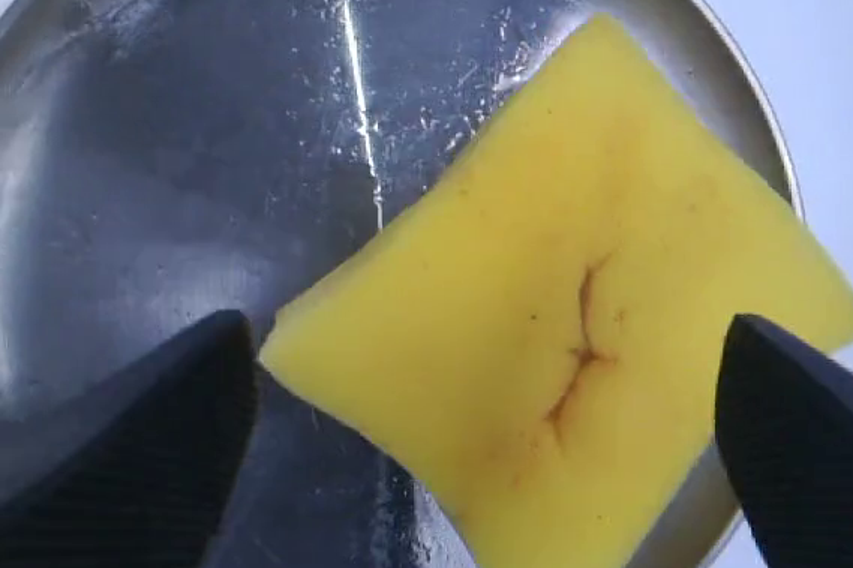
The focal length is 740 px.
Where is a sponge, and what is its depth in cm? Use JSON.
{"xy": [585, 334], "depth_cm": 18.5}
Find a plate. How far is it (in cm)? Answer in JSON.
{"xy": [182, 140], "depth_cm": 23.2}
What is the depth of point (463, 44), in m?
0.24
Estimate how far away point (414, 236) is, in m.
0.18
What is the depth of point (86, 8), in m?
0.23
